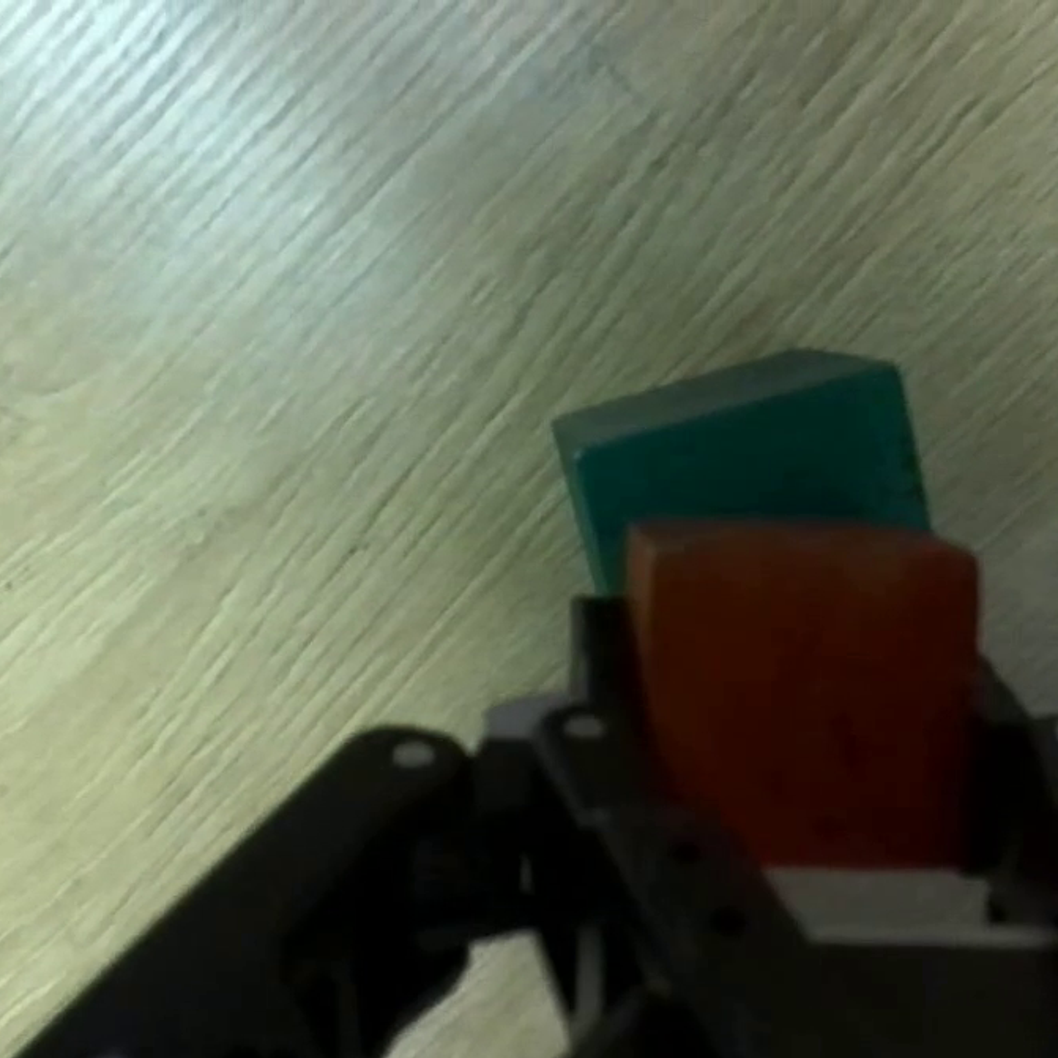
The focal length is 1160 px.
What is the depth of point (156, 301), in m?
0.214
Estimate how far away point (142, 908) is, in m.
0.241
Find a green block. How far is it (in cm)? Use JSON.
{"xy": [774, 439], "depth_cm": 16.8}
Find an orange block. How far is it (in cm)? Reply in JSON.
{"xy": [803, 620], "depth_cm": 14.0}
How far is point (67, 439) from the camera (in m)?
0.218
